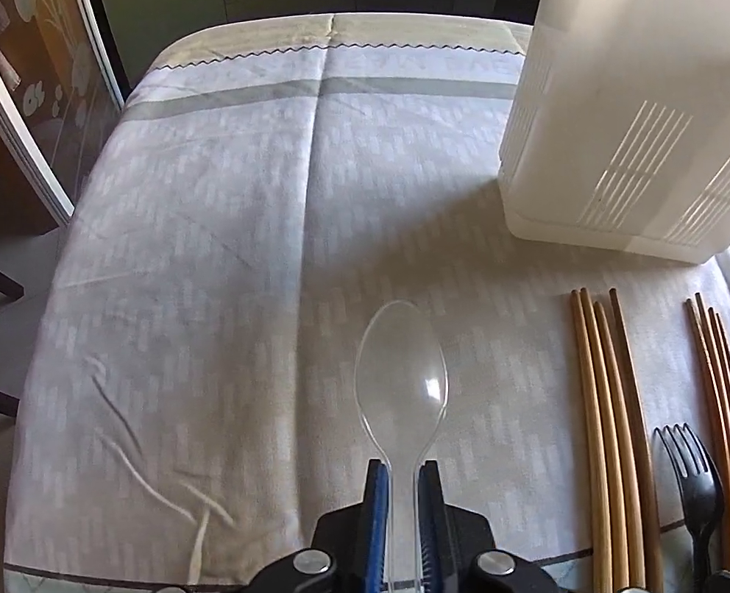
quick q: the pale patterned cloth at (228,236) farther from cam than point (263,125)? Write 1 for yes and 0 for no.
0
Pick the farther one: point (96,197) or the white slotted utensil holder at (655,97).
point (96,197)
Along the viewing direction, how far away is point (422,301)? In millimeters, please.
approximately 195 mm
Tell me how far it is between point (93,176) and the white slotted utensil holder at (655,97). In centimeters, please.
approximately 29.5 cm
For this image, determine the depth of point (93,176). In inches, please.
approximately 9.6 in
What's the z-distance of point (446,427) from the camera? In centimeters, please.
approximately 16.6 cm
